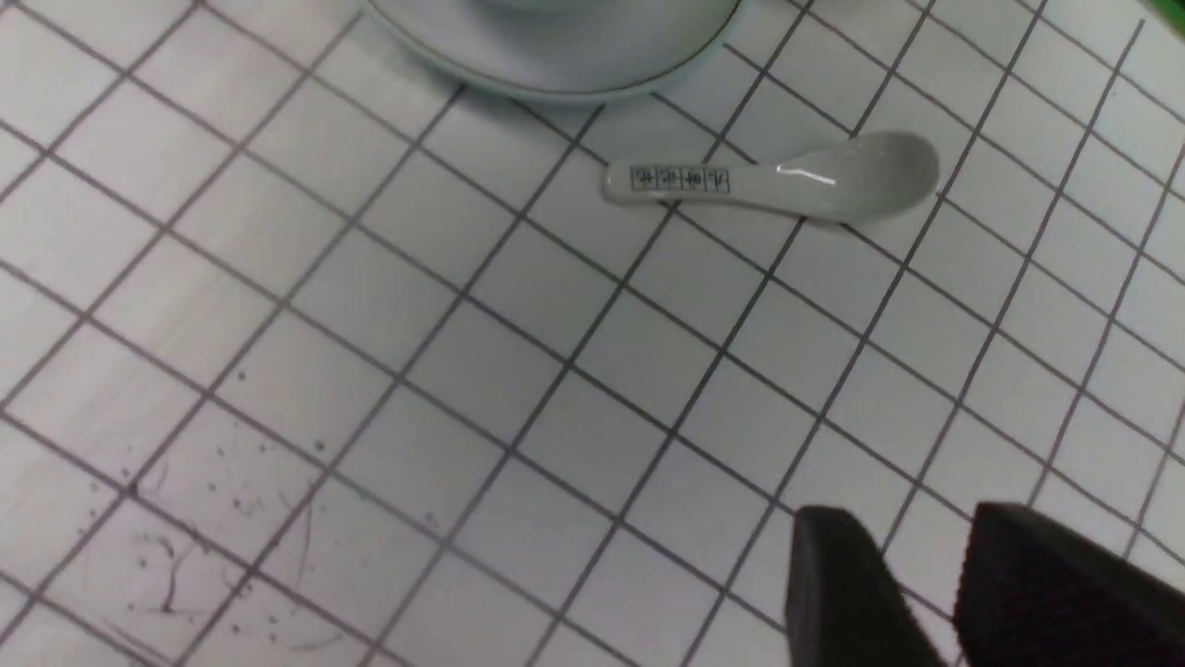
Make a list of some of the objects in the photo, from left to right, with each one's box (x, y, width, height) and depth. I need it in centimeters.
- white plate: [360, 0, 389, 104], 33.7 cm
- white ceramic spoon: [604, 132, 335, 91], 34.4 cm

